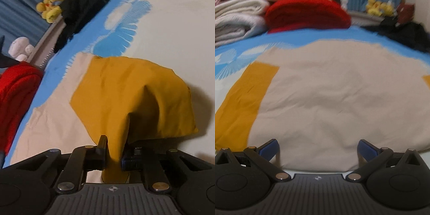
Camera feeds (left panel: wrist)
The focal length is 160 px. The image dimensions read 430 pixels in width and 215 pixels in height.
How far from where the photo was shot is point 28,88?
2.667 ft

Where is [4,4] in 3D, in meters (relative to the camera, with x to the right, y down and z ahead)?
(-1.334, -1.287, 1.399)

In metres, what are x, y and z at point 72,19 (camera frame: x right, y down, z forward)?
(-0.221, -0.536, 0.862)

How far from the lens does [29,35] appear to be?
64.97 inches

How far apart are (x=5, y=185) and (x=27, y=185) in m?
0.01

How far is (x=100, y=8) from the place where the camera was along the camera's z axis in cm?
70.8

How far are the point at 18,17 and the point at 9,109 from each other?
4.748 feet

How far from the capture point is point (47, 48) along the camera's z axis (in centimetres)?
120.4

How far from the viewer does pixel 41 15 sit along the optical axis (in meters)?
1.25

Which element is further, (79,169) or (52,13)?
(52,13)

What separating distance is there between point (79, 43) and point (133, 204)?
653 mm

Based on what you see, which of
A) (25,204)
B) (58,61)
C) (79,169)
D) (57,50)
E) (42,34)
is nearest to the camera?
(25,204)

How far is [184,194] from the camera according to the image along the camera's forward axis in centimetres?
4.9

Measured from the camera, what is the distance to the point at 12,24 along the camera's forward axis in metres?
1.54

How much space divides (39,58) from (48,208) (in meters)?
1.37

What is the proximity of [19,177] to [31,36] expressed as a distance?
2.04 meters

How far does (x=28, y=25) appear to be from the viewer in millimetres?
1609

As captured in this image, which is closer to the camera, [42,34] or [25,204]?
[25,204]

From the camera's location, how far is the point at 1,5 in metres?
1.39

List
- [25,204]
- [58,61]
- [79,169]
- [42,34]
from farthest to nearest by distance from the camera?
[42,34] > [58,61] > [79,169] > [25,204]

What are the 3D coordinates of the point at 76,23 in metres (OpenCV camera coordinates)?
(-0.181, -0.482, 0.819)

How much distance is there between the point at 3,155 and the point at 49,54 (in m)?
0.86

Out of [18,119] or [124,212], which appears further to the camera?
[18,119]
